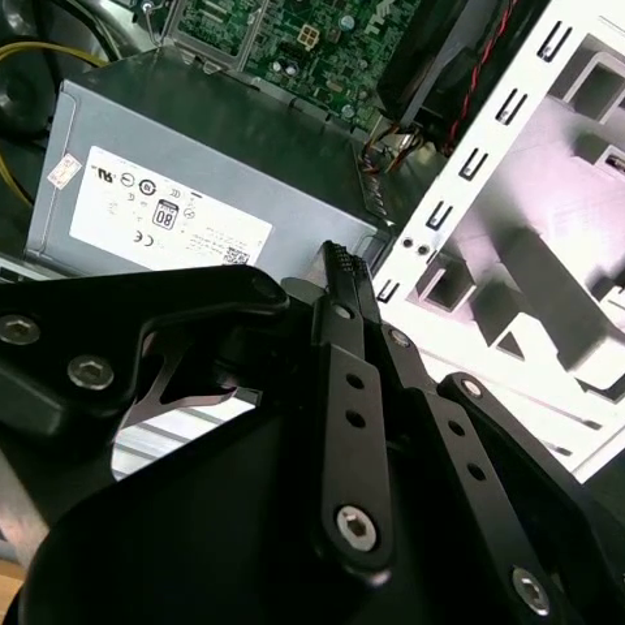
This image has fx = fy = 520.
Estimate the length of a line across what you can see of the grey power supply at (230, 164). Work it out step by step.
Physical size: about 14.7 cm
Edge pixels: (45, 160), (355, 168)
Size in pixels = sqrt((355 - 45)^2 + (168 - 160)^2) = 310 px
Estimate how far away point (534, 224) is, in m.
0.371
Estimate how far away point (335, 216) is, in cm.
21.2
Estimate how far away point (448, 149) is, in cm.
19.5
